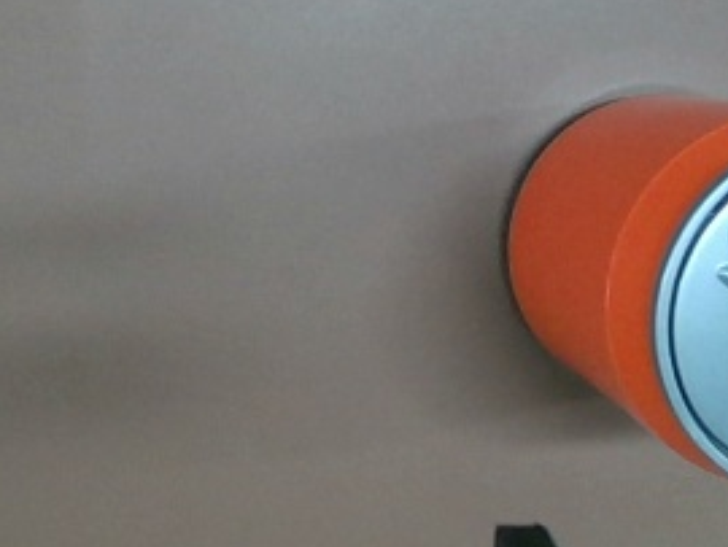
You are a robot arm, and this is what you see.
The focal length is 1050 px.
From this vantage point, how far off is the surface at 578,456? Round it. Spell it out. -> Twenty-seven inches
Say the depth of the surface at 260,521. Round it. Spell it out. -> Twenty-six inches
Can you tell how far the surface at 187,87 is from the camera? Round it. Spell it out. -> Twenty-four inches
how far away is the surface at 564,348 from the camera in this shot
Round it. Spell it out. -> Twenty-three inches
